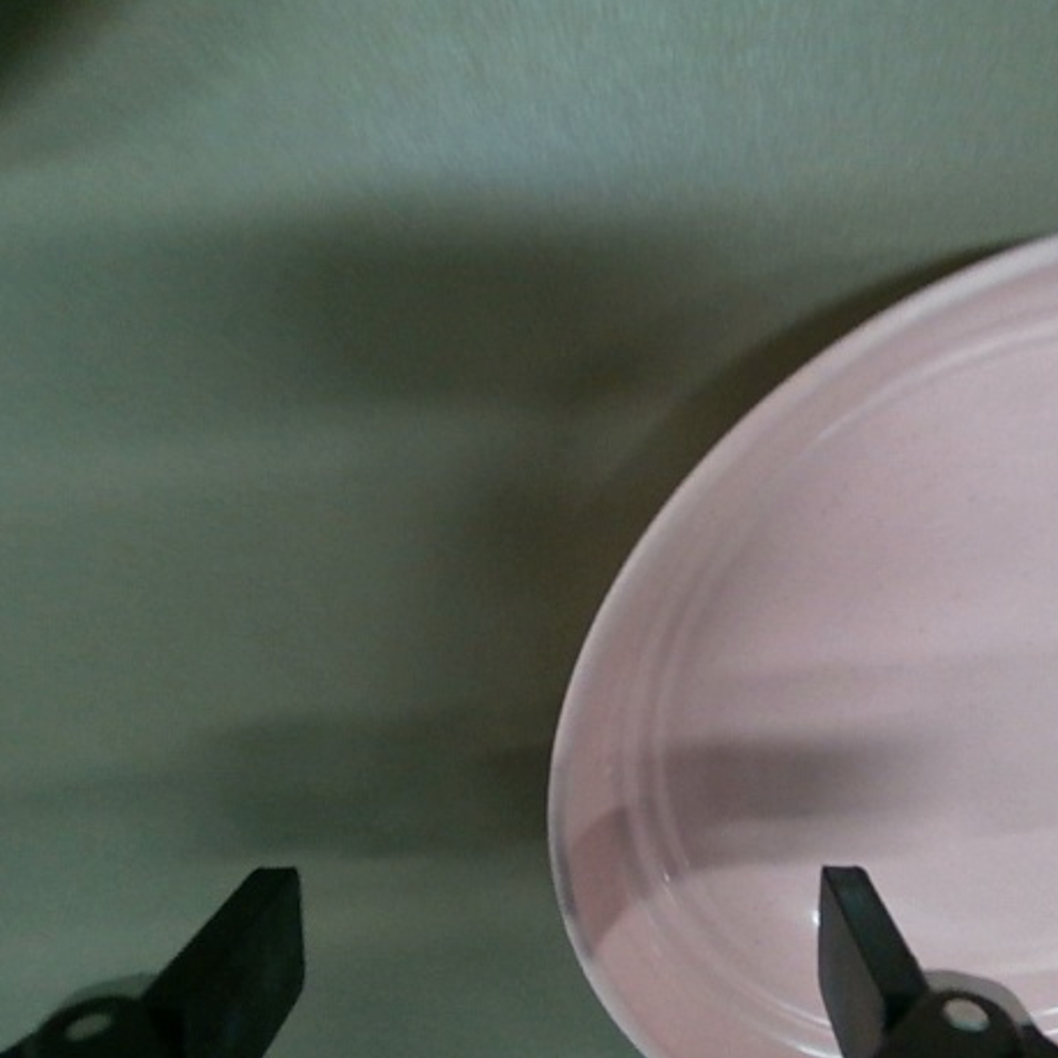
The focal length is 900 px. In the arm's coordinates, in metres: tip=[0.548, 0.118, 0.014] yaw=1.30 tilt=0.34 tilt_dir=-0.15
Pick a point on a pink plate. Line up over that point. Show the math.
Pink plate: pixel (983, 628)
Where the gripper would land: (561, 889)
Offset right in the image: about 0.078 m
Offset up in the image: about 0.043 m
Image right, in the arm's axes = (cos(yaw), sin(yaw)) = (cos(1.30), sin(1.30)) = (0.267, 0.964)
Image up, in the arm's axes = (-sin(yaw), cos(yaw)) = (-0.964, 0.267)
Move = offset right * image right + offset up * image up = 0.078 * (0.267, 0.964) + 0.043 * (-0.964, 0.267) = (-0.021, 0.087) m
New position = tip + move = (0.548, 0.118) + (-0.021, 0.087) = (0.527, 0.205) m
Distance to move = sqrt((-0.021)^2 + 0.087^2) = 0.089 m
Lined up before moving (within 0.02 m)? 0.089 >= 0.02, so no
